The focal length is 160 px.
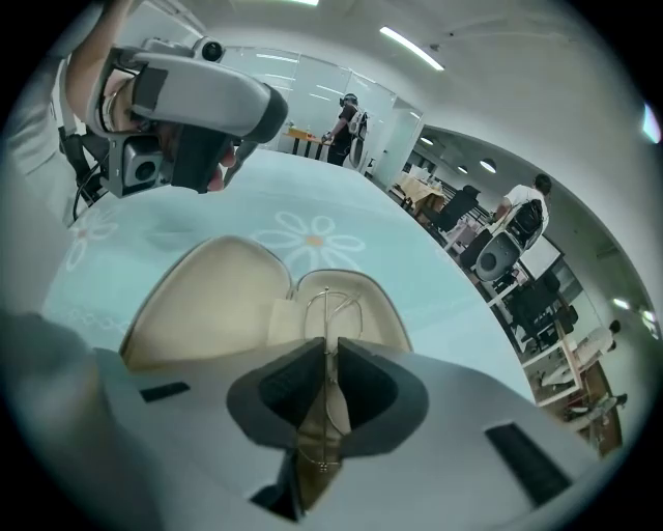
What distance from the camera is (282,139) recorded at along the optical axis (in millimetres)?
2661

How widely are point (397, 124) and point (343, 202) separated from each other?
15.440 ft

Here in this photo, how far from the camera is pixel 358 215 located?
32.9cm

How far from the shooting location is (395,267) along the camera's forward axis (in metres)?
0.23

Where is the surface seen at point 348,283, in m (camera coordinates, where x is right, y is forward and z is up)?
(0.016, 0.139, -0.019)

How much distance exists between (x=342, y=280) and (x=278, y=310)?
60mm

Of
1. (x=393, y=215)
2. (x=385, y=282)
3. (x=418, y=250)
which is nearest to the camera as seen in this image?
(x=385, y=282)

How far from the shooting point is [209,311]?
0.10 m

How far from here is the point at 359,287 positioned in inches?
5.48

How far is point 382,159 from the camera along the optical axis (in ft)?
12.96

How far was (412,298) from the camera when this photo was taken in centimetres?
19.8

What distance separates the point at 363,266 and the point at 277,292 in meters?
0.13

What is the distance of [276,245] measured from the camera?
7.38 inches

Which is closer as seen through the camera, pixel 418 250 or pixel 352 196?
pixel 418 250

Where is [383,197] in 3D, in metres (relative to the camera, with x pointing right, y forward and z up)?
(0.186, 0.505, 0.227)

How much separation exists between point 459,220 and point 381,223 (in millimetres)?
2459

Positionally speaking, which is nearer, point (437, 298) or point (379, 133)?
point (437, 298)
